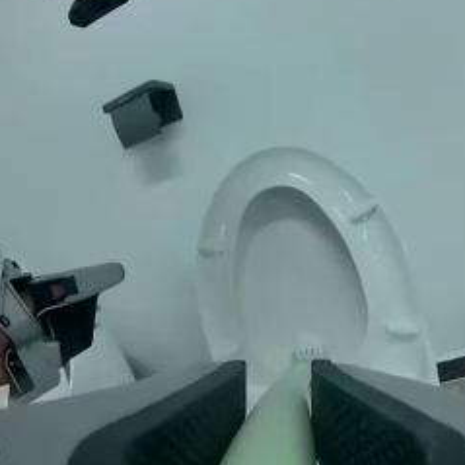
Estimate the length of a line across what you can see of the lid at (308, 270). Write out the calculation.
Physical span ~ 33.8 cm
Edges: (197, 282), (404, 260)
Apparent span = sqrt((404 - 197)**2 + (282 - 260)**2) = 208 px
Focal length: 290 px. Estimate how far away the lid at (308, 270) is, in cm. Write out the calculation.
Depth = focal length * physical span / apparent span = 290 * 33.8 / 208 = 47.1 cm
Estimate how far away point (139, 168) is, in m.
0.81
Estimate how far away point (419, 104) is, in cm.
63.8
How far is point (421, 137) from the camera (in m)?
0.66
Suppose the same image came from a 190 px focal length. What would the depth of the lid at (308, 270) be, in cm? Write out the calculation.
Depth = focal length * physical span / apparent span = 190 * 33.8 / 208 = 30.9 cm
